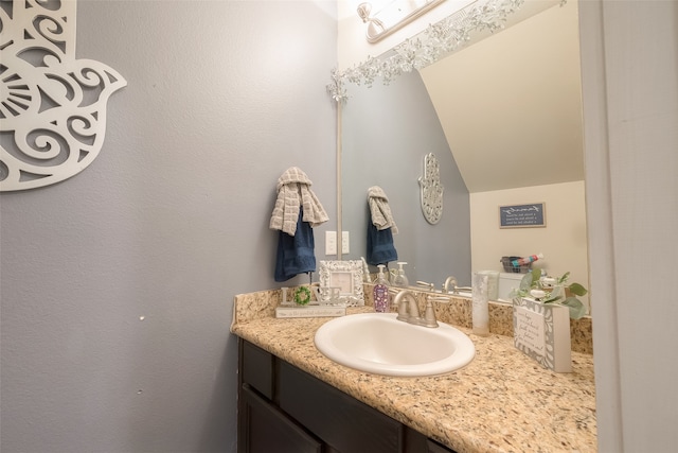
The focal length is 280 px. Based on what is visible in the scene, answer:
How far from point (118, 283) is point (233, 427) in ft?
2.14

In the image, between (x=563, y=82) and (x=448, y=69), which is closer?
(x=563, y=82)

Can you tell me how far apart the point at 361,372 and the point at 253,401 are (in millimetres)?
504

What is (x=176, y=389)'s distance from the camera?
92cm

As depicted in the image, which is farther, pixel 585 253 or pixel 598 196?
pixel 585 253

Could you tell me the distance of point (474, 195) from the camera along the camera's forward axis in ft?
3.30

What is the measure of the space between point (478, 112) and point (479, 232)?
1.42 ft

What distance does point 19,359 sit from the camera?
0.70m

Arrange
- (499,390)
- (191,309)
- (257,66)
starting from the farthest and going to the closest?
(257,66) > (191,309) > (499,390)

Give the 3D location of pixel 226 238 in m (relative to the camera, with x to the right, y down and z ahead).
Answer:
(-0.42, 0.04, 1.03)

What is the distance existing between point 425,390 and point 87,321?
2.98ft

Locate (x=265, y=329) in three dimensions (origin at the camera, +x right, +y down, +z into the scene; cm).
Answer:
(-25, 35, 96)

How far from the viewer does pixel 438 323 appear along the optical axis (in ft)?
2.99

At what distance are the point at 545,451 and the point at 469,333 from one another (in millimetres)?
513

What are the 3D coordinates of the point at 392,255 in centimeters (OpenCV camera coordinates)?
(24, 13, 126)

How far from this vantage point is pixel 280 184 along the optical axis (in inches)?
44.4

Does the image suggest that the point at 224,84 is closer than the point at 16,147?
No

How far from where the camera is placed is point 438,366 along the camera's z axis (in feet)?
2.05

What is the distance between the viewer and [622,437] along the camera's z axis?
298mm

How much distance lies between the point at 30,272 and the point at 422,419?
3.24 feet

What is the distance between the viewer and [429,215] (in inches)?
45.4

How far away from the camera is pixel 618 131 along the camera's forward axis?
298 mm

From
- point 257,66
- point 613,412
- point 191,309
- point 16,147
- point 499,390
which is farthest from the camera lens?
point 257,66
